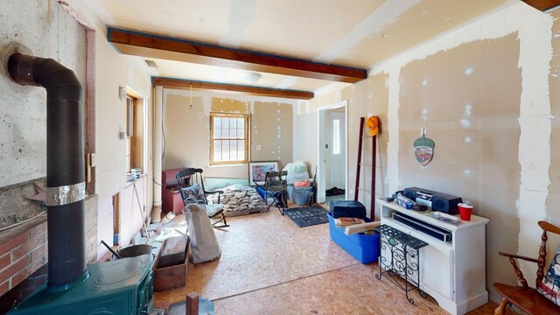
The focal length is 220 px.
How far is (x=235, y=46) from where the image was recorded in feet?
8.32

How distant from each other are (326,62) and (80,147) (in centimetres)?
283

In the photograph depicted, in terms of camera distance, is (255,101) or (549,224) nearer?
(549,224)

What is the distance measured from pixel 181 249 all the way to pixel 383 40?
10.5 ft

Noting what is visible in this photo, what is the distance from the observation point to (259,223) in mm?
3787

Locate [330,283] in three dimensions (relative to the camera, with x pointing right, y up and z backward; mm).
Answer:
(513, -1281, -2209)

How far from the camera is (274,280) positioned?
2.24 metres

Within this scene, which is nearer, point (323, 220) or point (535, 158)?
point (535, 158)

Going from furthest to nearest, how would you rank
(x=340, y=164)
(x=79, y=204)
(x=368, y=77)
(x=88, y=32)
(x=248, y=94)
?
1. (x=340, y=164)
2. (x=248, y=94)
3. (x=368, y=77)
4. (x=88, y=32)
5. (x=79, y=204)

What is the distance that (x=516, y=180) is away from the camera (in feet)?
5.92

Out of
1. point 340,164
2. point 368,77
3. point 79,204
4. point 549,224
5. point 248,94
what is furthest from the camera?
point 340,164

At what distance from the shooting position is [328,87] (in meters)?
4.44

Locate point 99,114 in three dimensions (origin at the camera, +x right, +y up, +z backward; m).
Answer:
(-1.66, 0.40, -1.99)

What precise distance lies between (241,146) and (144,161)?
89.8 inches

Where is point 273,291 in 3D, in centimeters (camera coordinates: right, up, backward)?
(-6, -129, -208)

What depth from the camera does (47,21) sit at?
4.44ft

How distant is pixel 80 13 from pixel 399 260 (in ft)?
11.7

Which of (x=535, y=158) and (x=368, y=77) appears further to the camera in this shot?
(x=368, y=77)

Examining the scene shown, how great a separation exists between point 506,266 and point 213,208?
3.38m

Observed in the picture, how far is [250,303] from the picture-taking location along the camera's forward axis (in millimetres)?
1930

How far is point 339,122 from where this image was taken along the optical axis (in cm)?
589

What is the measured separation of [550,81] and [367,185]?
2.20 m

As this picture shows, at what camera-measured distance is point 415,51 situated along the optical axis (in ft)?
8.43
